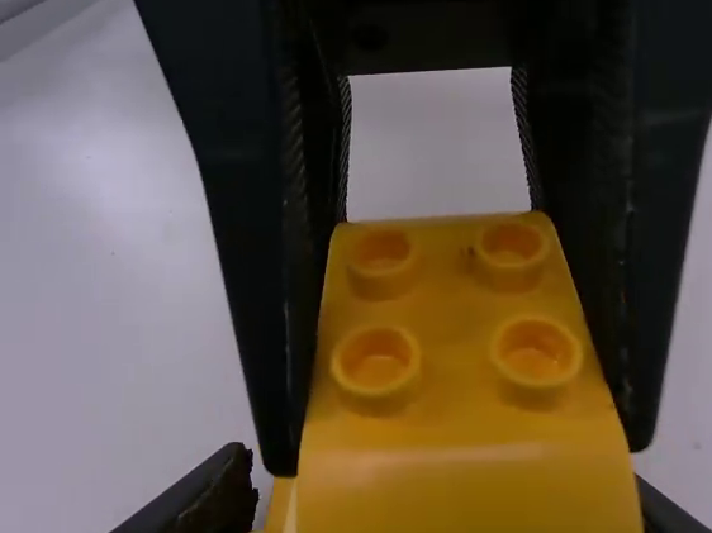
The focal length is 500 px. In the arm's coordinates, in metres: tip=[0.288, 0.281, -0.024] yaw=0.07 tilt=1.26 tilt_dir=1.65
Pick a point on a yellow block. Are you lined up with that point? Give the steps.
Yellow block: at (457, 384)
Where the gripper would land if lowered straight down: (410, 470)
Offset right in the picture: about 0.006 m
Offset up in the picture: about -0.012 m (measured in the arm's xy plane; from this camera angle, the point appears above the landing spot)
Picture right, in the arm's axes = (cos(yaw), sin(yaw)) = (cos(0.07), sin(0.07)) = (0.998, 0.070)
Picture up, in the arm's axes = (-sin(yaw), cos(yaw)) = (-0.070, 0.998)
Move = offset right * picture right + offset up * picture up = 0.006 * (0.998, 0.070) + (-0.012) * (-0.070, 0.998) = (0.007, -0.012) m
Target = tip + move = (0.288, 0.281) + (0.007, -0.012) = (0.295, 0.269) m
Distance to move = sqrt(0.007^2 + (-0.012)^2) = 0.014 m
Lined up (within 0.02 m)? 0.014 < 0.02, so yes
